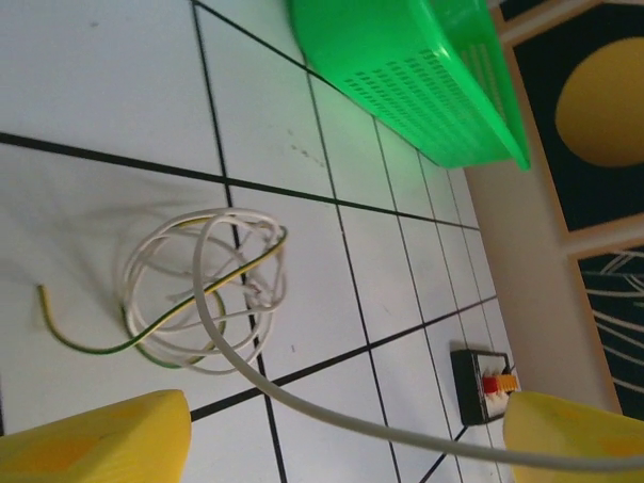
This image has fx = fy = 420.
Q: For the green basket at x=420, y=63, what's the left/right correction for the gripper? Answer in a sentence.
A: Centering the tool tip on the green basket calls for a sideways translation of 5 centimeters right.
Q: The green basket: still ahead of the fingertips after they advance 60 centimeters in the direction they face?
A: no
Q: Up-down offset from the TCP line to the green basket, per the wrist camera? Answer in a sentence.
A: Aligning the fingers with the green basket, as seen in the wrist camera, takes a vertical move of 6 centimeters up.
